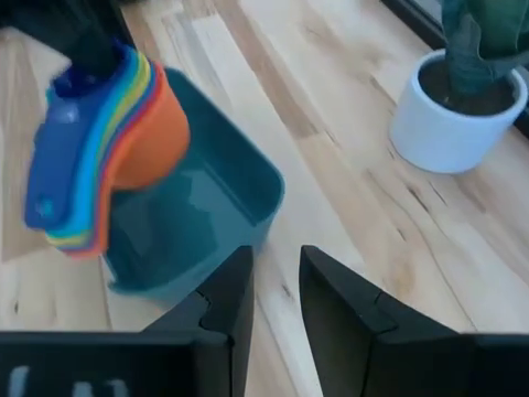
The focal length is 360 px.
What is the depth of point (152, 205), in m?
0.355
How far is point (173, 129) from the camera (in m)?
0.250
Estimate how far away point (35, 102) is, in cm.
45.3
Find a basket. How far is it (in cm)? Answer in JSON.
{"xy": [217, 210], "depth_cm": 34.7}
